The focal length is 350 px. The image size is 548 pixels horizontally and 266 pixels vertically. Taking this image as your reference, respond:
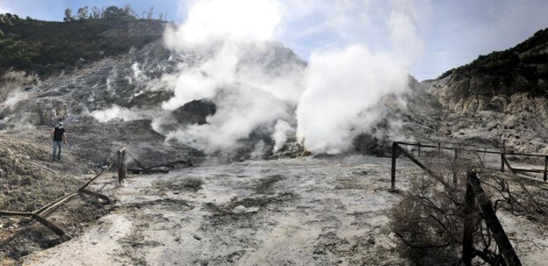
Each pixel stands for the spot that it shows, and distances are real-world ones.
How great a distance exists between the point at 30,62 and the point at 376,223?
121ft

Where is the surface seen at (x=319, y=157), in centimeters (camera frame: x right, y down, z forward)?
(190, 102, 1456)

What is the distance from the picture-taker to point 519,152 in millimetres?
17719

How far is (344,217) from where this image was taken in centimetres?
731

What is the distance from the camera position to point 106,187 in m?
8.93

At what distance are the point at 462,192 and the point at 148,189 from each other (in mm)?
7407

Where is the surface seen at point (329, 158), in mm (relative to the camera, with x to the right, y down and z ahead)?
(2257, 1040, 14383)

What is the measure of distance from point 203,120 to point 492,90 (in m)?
21.8

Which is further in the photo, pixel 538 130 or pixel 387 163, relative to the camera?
pixel 538 130

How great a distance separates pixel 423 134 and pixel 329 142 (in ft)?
22.1

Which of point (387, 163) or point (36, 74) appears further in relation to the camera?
point (36, 74)

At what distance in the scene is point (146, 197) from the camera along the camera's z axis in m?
8.54

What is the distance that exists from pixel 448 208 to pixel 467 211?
13.5 inches

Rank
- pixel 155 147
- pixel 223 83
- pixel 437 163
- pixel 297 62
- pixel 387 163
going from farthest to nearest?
1. pixel 297 62
2. pixel 223 83
3. pixel 155 147
4. pixel 387 163
5. pixel 437 163

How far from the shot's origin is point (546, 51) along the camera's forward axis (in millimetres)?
28344

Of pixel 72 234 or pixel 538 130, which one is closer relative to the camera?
pixel 72 234

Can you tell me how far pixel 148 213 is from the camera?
24.6 feet

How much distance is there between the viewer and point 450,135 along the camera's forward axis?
21.1 metres

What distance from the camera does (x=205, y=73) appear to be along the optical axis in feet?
103

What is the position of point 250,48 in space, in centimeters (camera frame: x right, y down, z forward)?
(-277, -978, 4088)

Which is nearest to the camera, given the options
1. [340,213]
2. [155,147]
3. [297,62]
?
[340,213]

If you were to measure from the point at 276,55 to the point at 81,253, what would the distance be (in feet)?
120

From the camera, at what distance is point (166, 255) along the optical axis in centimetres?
588
